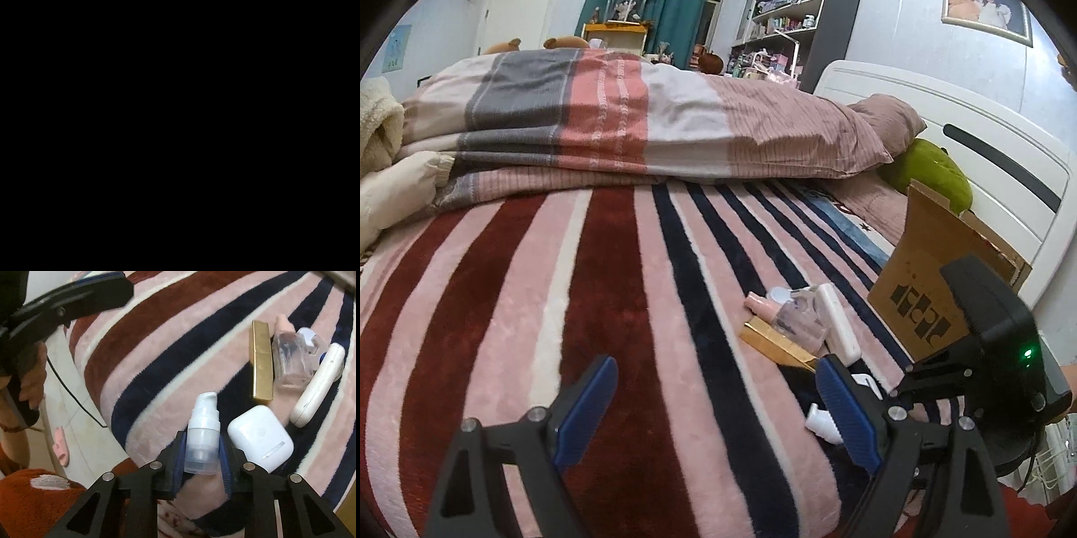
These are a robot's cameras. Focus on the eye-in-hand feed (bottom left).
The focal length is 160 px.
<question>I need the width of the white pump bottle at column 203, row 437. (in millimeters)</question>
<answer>roughly 24 millimeters</answer>
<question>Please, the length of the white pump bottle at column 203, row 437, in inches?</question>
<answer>Somewhere around 2.5 inches.</answer>
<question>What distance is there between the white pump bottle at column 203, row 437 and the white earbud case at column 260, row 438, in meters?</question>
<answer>About 0.041 meters, straight-line.</answer>
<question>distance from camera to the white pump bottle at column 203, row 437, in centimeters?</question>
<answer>Close to 10.7 centimeters.</answer>
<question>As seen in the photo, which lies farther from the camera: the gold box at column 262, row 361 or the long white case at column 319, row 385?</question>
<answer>The gold box is further away.</answer>
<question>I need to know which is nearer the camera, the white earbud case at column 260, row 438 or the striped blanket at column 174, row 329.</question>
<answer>Pretty sure it's the white earbud case.</answer>
